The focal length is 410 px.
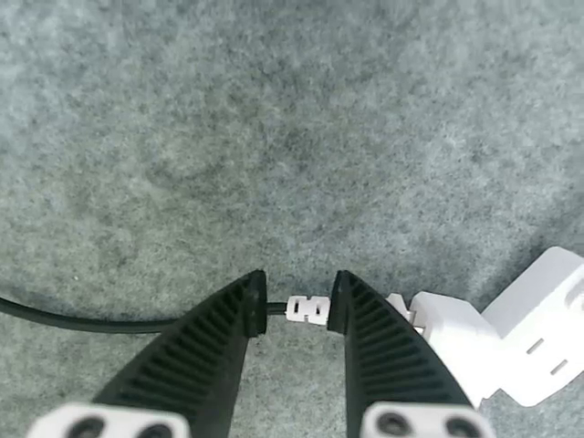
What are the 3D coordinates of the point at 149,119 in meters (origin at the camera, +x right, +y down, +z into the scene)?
(-0.049, -0.032, 0.132)

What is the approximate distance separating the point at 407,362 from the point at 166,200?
91mm

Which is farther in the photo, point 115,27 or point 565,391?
point 565,391

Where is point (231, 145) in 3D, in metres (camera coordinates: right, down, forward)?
(-0.023, -0.024, 0.135)

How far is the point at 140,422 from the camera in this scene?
2.86 inches

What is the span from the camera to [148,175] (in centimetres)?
13.6

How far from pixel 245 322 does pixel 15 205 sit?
88 millimetres

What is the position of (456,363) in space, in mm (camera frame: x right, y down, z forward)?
(47, 43, 124)

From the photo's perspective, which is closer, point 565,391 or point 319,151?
point 319,151

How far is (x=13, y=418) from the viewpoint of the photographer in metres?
0.151

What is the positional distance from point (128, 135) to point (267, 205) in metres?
0.050

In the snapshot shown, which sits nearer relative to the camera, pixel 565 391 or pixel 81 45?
pixel 81 45

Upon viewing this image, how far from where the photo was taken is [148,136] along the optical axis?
13.3 centimetres

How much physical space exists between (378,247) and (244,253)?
4.7 centimetres

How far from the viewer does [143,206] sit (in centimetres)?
13.8

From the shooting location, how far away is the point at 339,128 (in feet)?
0.446

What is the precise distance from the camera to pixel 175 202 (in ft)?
0.453

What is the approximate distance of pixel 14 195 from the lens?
13.5 cm

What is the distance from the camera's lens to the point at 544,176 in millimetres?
142

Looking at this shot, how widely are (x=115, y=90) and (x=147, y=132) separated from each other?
1.6 cm

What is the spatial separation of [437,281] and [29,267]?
0.142 m
